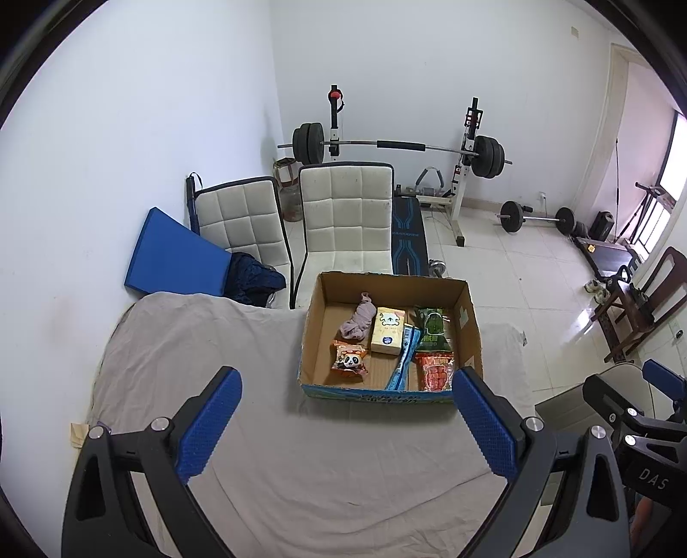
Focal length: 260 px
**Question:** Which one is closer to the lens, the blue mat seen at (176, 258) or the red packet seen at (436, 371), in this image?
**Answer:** Looks like the red packet.

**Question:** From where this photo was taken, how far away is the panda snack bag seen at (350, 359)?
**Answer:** About 49.7 cm from the camera.

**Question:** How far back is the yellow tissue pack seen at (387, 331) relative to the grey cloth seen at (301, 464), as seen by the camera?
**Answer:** About 13.4 cm.

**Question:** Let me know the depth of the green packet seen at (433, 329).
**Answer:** Its depth is about 54.4 cm.

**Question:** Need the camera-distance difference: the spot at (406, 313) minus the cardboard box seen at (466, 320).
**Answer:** 10.3 cm behind.

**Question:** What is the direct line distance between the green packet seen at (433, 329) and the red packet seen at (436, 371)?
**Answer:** The distance is about 9.6 cm.

